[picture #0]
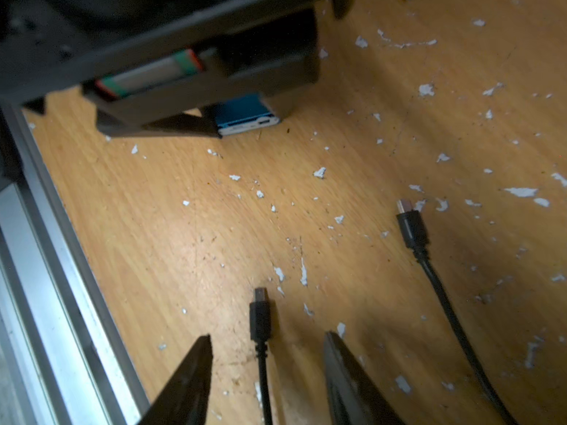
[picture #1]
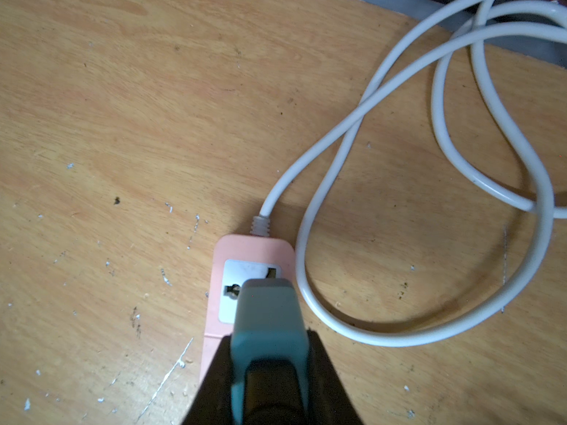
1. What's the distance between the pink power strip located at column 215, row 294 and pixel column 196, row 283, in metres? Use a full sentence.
A string stretched from the pink power strip located at column 215, row 294 to pixel column 196, row 283 would measure 0.037 meters.
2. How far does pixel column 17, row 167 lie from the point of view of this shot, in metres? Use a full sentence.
Looking through the camera, pixel column 17, row 167 is about 0.175 meters away.
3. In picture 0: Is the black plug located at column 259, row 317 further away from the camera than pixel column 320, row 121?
No.
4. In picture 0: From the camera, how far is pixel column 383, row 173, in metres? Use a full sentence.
The distance from the camera to pixel column 383, row 173 is 0.150 meters.
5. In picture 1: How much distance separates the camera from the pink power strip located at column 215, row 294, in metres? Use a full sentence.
Relative to the camera, the pink power strip located at column 215, row 294 sits at a depth of 0.140 meters.
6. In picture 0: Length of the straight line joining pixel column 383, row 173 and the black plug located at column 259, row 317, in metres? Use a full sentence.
The vector from pixel column 383, row 173 to the black plug located at column 259, row 317 has a length of 0.105 meters.
